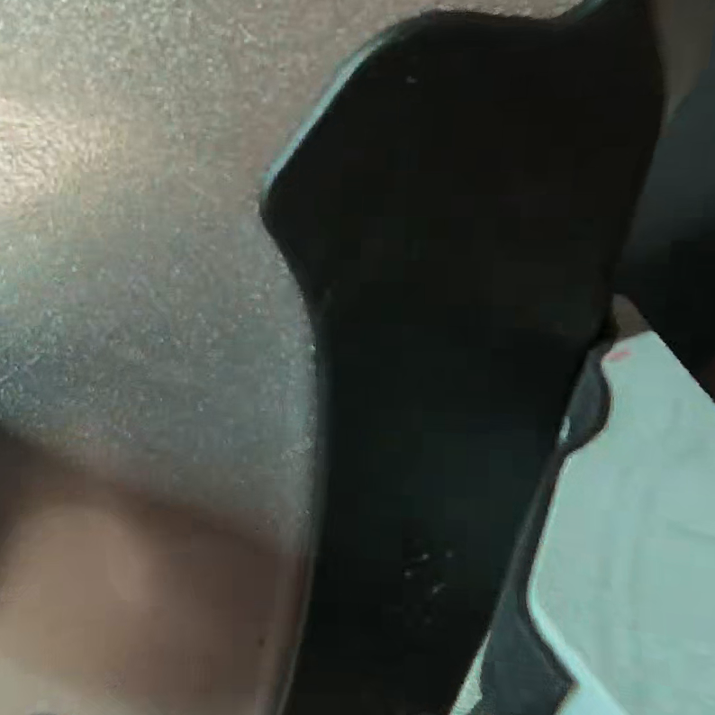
Which sits further from the lens, the spot at pixel (370, 254) or the spot at pixel (681, 349)?

the spot at pixel (681, 349)

What's the depth to the spot at pixel (212, 331)?

95 millimeters

please estimate depth for the spot at pixel (457, 209)

93 millimeters

